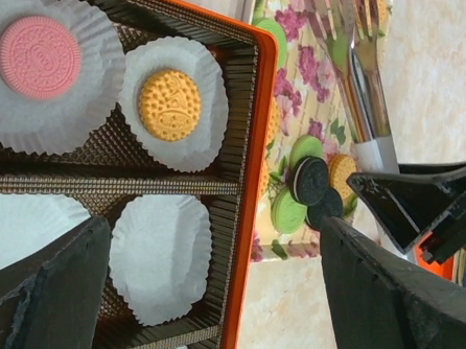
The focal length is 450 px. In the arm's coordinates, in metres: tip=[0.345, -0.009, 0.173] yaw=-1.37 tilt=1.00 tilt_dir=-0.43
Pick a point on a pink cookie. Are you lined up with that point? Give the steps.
Pink cookie: at (39, 56)
Going straight down, the gripper lands at: (61, 185)
Offset right in the image ≈ -0.001 m
Offset up in the image ≈ 0.067 m
Image right, in the arm's axes = (cos(yaw), sin(yaw)) = (cos(-1.37), sin(-1.37)) = (0.199, -0.980)
Image up, in the arm's axes = (-sin(yaw), cos(yaw)) = (0.980, 0.199)
Move = offset right * image right + offset up * image up = -0.001 * (0.199, -0.980) + 0.067 * (0.980, 0.199) = (0.065, 0.014) m
New position = tip + move = (0.345, -0.009) + (0.065, 0.014) = (0.410, 0.005) m
Distance to move = sqrt(0.065^2 + 0.014^2) = 0.066 m
Lined up (within 0.02 m)? 0.066 >= 0.02, so no
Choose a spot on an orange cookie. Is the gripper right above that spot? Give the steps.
Orange cookie: at (169, 105)
Going straight down, the gripper lands at: (61, 185)
Offset right in the image ≈ 0.086 m
Offset up in the image ≈ 0.043 m
Image right, in the arm's axes = (cos(yaw), sin(yaw)) = (cos(-1.37), sin(-1.37)) = (0.199, -0.980)
Image up, in the arm's axes = (-sin(yaw), cos(yaw)) = (0.980, 0.199)
Move = offset right * image right + offset up * image up = 0.086 * (0.199, -0.980) + 0.043 * (0.980, 0.199) = (0.059, -0.076) m
New position = tip + move = (0.345, -0.009) + (0.059, -0.076) = (0.404, -0.085) m
Distance to move = sqrt(0.059^2 + (-0.076)^2) = 0.096 m
Lined up (within 0.02 m)? 0.096 >= 0.02, so no
